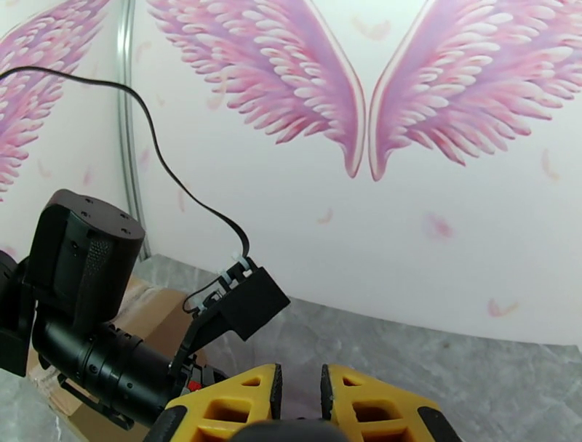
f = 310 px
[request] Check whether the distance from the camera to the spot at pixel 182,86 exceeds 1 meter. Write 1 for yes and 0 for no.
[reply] 0
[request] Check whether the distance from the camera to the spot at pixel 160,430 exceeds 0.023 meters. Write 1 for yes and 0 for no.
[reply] 1
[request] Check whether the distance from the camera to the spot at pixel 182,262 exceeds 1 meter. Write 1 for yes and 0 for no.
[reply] 0
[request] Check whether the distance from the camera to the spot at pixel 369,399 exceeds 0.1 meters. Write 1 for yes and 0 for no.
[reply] 0
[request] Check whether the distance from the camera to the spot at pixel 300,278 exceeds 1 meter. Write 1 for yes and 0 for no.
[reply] 0
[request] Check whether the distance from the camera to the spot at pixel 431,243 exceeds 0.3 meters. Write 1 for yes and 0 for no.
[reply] 1
